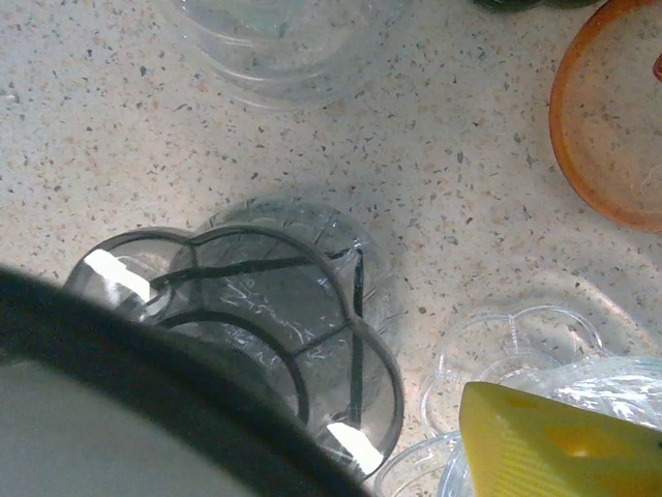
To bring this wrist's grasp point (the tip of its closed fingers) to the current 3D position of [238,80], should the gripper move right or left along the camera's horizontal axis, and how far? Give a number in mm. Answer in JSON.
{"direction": "left", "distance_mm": 46}

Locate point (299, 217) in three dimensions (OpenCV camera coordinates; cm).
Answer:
(-1.6, -1.7, 19.7)

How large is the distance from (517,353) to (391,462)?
0.085m

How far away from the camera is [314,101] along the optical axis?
0.188 metres

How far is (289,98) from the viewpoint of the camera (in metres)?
0.189

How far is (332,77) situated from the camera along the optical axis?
7.31 inches

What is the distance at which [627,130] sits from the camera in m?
0.178

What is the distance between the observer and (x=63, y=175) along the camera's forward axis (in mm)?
203

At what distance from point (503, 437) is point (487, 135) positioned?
0.484 ft

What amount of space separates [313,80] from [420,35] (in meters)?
0.051

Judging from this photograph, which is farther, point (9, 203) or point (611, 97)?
point (9, 203)

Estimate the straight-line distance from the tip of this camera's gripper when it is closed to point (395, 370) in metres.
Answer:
0.112

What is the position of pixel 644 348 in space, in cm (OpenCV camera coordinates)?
(15.0, 4.6, 19.2)

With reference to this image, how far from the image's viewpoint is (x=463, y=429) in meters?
0.092

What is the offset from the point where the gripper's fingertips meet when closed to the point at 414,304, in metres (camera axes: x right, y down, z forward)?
(0.039, -0.009, 0.105)

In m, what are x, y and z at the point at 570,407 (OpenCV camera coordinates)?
(0.045, 0.029, 0.075)

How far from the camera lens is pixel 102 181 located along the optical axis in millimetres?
202

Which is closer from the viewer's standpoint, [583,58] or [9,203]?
[583,58]

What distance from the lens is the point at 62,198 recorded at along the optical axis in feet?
0.673

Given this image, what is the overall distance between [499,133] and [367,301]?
0.099 metres

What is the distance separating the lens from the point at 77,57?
0.637ft

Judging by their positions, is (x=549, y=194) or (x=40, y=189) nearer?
(x=549, y=194)

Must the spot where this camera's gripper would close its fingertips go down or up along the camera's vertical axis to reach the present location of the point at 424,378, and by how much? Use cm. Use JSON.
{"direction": "down", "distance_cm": 2.9}

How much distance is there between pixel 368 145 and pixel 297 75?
46 millimetres

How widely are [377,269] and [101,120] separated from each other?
0.154 meters
